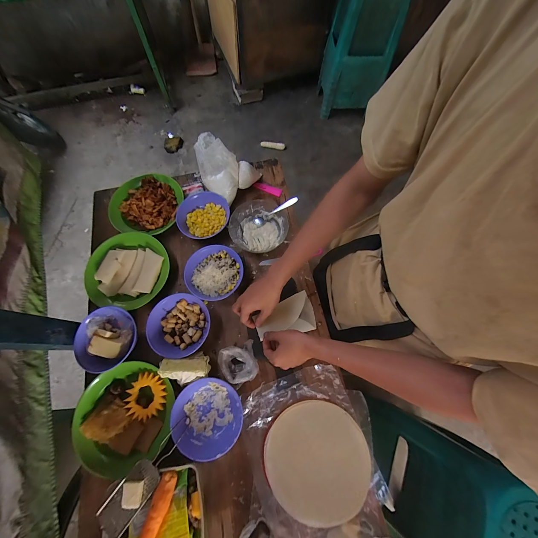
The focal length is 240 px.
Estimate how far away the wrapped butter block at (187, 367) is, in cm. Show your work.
Endpoints: (159, 375), (210, 365)
True size ≈ 11.5 cm
Size in the image = √((210 − 159)² + (375 − 365)²) = 52 px
Depth = focal length × true size ÷ size in the image = 240 × 11.5 ÷ 52 = 53.1 cm
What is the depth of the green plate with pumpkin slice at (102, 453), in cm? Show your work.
Endpoints: (122, 363), (121, 477)
True size ≈ 24.4 cm
Size in the image = √((122 − 121)² + (477 − 363)²) = 114 px
Depth = focal length × true size ÷ size in the image = 240 × 24.4 ÷ 114 = 51.4 cm
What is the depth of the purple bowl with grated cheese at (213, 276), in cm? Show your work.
Endpoints: (183, 272), (243, 272)
True size ≈ 15.5 cm
Size in the image = 243 − 183 = 60 px
Depth = focal length × true size ÷ size in the image = 240 × 15.5 ÷ 60 = 62.0 cm
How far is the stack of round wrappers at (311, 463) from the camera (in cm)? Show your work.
Endpoints: (317, 399), (317, 528)
True size ≈ 26.1 cm
Size in the image = 528 − 399 = 129 px
Depth = focal length × true size ÷ size in the image = 240 × 26.1 ÷ 129 = 48.6 cm
